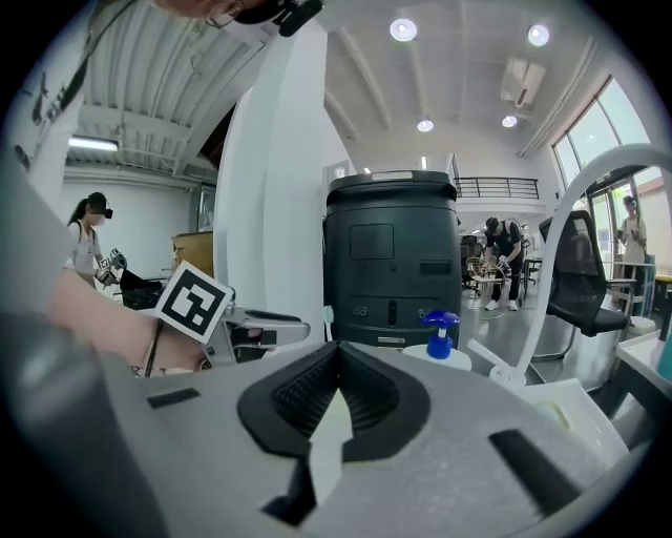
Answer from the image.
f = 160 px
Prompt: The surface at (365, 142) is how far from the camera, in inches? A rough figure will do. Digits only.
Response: 200

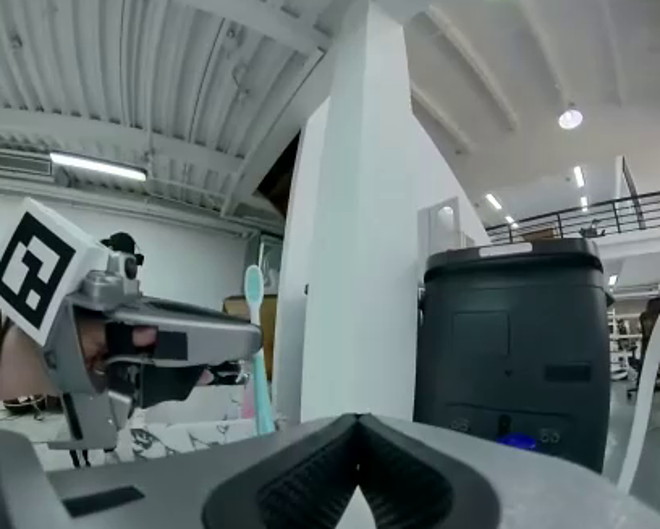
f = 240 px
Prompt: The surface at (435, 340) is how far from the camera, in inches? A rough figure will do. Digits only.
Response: 25

